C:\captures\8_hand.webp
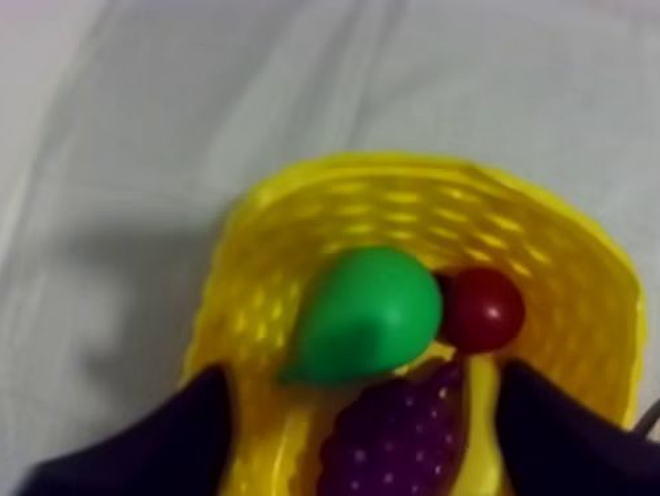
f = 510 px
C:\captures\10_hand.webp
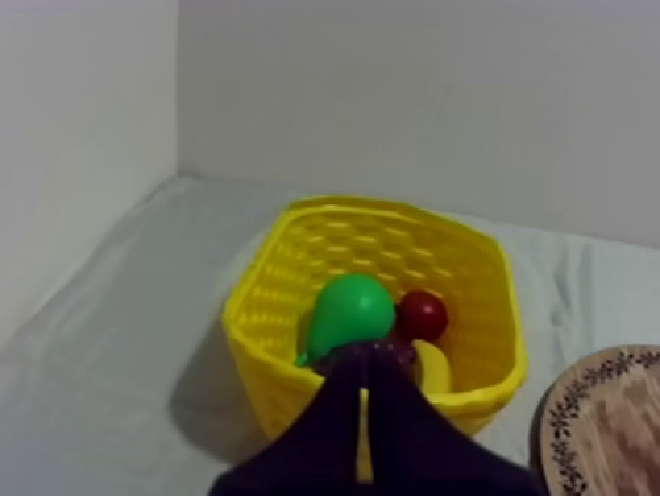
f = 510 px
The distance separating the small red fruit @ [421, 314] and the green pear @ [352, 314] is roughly 6.8 cm.
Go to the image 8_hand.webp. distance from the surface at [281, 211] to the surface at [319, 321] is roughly 6.9 cm
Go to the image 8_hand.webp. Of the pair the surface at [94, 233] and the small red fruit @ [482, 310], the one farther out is the surface at [94, 233].
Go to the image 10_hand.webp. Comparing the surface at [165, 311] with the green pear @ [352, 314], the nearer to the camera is the green pear @ [352, 314].
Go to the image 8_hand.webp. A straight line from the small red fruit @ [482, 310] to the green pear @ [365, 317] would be 6.6 cm long.
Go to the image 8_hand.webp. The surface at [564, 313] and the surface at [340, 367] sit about 12.3 cm from each other.
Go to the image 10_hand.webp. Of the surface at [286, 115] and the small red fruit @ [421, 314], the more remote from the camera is the surface at [286, 115].
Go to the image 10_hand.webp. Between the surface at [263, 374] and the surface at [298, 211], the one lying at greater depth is the surface at [298, 211].
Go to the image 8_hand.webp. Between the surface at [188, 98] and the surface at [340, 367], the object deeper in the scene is the surface at [188, 98].
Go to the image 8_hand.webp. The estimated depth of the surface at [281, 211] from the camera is 23.7 cm.
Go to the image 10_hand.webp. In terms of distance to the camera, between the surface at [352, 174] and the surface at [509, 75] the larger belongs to the surface at [352, 174].
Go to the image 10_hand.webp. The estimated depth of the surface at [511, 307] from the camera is 33.4 cm.
